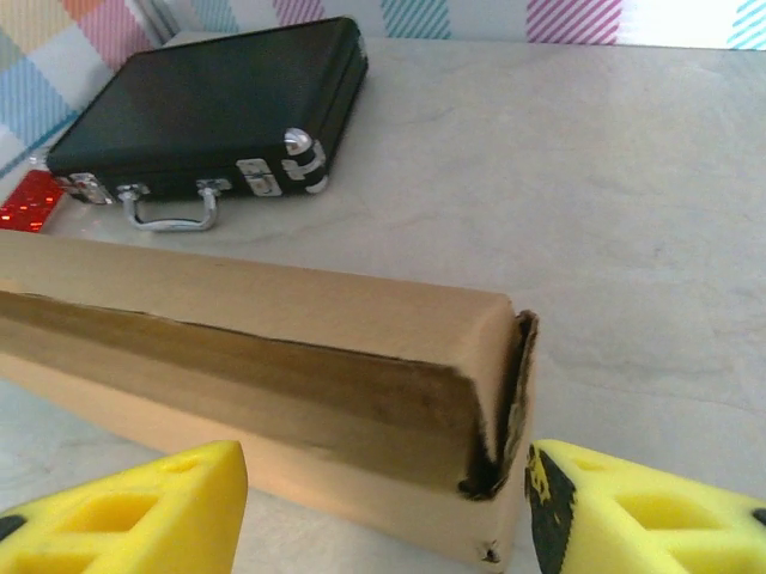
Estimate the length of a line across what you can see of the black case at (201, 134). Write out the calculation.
Real span: about 30.4 cm
Edges: (46, 163), (351, 107)
Apparent span = sqrt((351 - 46)^2 + (163 - 107)^2) = 310 px
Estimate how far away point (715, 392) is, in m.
0.249
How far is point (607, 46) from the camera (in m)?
0.448
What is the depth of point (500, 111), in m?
0.431
